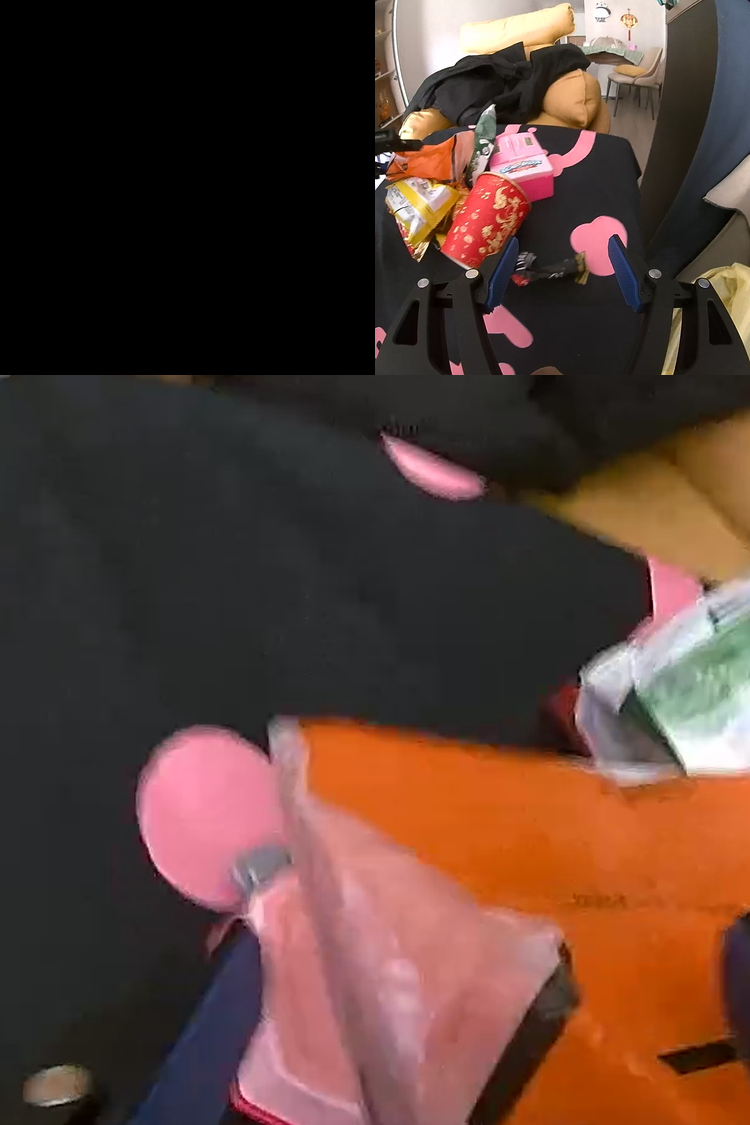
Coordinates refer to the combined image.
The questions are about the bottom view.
Of the surface at (x=462, y=1017) and the surface at (x=385, y=427), which has the smaller depth?
The surface at (x=462, y=1017)
Of the surface at (x=594, y=439) and the surface at (x=102, y=897), which has the smaller depth?
The surface at (x=102, y=897)
Of the surface at (x=182, y=908) and the surface at (x=655, y=677), which has the smaller depth?
The surface at (x=182, y=908)
What is the depth value of the surface at (x=102, y=603)? (in millimetres)
197 mm
how far the surface at (x=182, y=908) from the surface at (x=102, y=897)
(in millimetres)
18 mm
